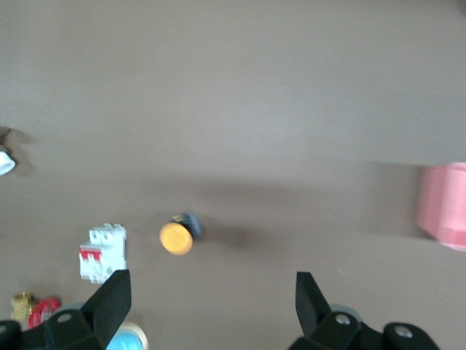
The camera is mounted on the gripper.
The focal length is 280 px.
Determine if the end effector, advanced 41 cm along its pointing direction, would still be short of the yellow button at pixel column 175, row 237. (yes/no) no
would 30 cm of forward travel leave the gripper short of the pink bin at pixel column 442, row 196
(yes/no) no
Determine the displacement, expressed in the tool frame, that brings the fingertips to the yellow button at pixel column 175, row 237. 6.4 cm to the left, 4.3 cm down, 20.0 cm forward
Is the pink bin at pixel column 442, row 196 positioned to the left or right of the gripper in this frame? right
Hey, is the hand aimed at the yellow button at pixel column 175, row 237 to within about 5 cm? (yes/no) no
